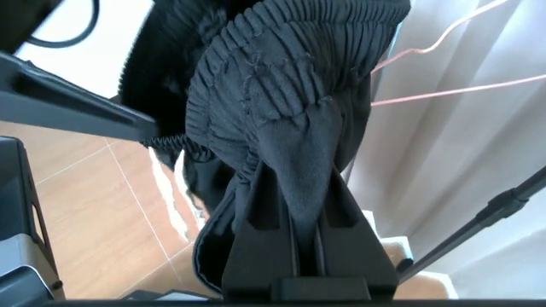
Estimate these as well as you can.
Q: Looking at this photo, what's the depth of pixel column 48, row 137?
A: Roughly 1.66 m.
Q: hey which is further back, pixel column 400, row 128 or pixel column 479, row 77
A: Pixel column 400, row 128, by depth.
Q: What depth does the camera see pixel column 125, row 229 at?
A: Around 1.30 m.
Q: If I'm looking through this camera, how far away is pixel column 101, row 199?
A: About 1.39 m from the camera.
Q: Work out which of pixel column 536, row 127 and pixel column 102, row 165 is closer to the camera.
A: It's pixel column 536, row 127.
